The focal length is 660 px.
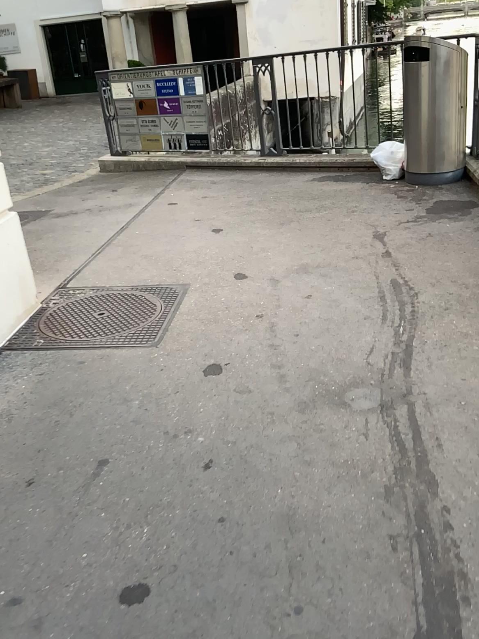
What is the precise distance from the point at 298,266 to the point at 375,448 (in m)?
1.89

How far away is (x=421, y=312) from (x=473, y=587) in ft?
5.50

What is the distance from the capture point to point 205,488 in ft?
7.10

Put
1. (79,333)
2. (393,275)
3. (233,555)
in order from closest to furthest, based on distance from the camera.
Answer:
(233,555)
(79,333)
(393,275)

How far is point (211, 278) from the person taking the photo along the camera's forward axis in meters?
3.93

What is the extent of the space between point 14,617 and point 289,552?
75cm

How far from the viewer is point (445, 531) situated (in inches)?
74.0

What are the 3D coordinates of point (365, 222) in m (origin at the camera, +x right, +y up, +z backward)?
(0.90, 0.69, -4.68)

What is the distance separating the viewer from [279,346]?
9.95 feet

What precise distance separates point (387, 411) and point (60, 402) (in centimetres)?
133

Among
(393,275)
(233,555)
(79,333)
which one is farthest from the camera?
(393,275)

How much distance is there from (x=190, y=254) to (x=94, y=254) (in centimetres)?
70

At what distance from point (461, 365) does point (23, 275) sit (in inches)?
90.8

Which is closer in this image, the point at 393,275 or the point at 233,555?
the point at 233,555

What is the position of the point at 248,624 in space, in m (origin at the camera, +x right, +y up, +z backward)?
(0.02, -0.76, -1.67)

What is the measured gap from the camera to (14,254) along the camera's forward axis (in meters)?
3.49

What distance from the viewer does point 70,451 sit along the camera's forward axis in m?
2.42

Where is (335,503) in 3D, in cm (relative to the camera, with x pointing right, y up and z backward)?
(29, -57, -204)

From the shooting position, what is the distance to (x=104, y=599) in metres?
1.78

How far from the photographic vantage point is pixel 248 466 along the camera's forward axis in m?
2.25

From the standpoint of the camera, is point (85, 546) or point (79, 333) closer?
point (85, 546)

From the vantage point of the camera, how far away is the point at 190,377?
9.37ft
